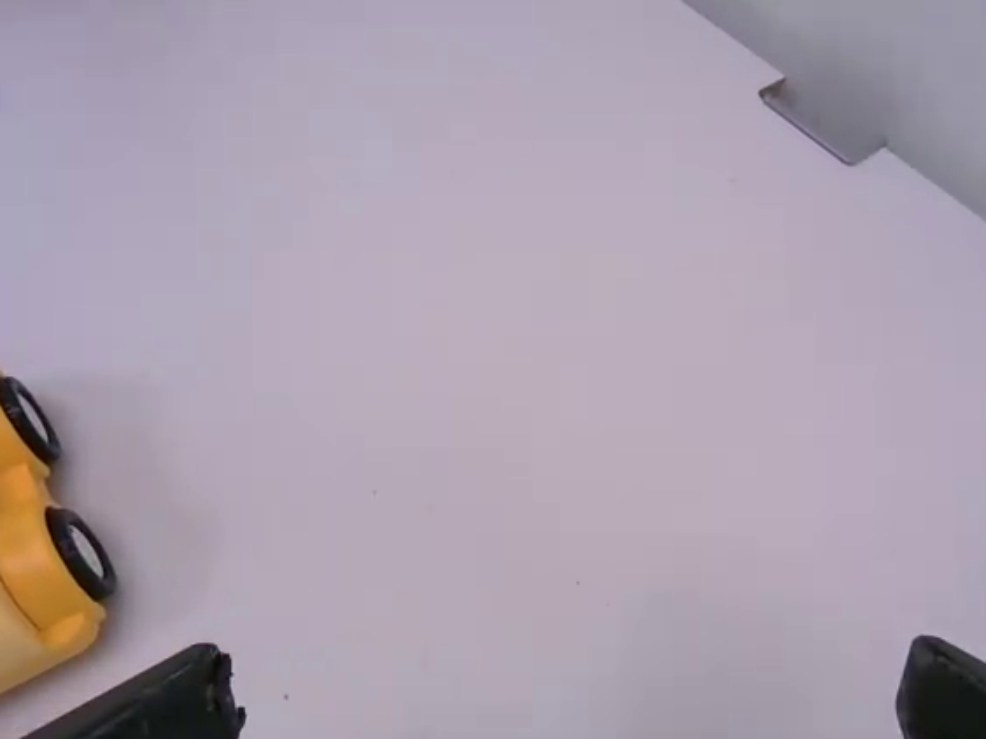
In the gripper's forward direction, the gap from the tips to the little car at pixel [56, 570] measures 6 centimeters.
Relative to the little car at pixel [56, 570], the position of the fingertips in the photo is lower.
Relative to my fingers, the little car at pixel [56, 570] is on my left.
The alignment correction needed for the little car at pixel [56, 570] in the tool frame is 12 centimeters left and 3 centimeters down.
